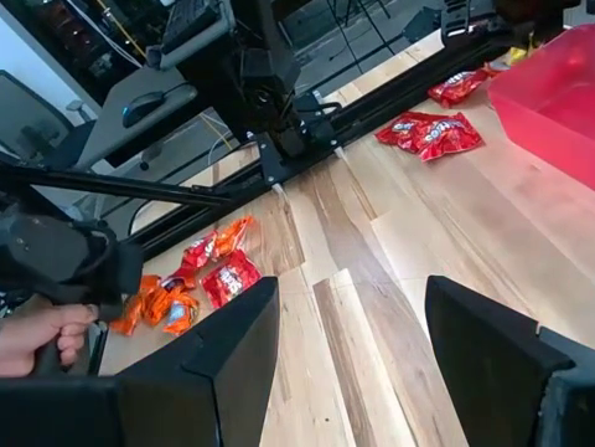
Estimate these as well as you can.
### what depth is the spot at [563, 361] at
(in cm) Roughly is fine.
6 centimeters

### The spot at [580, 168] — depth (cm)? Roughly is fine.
34 centimeters

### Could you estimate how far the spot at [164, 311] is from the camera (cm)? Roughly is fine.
53 centimeters

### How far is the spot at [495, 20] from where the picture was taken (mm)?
456 millimeters

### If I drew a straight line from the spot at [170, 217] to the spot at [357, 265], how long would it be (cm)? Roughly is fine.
38 centimeters

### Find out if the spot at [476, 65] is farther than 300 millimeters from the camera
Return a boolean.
true

